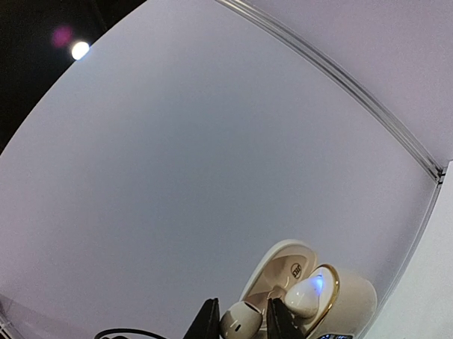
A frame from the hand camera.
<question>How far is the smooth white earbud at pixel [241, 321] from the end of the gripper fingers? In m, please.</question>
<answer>About 0.005 m.</answer>
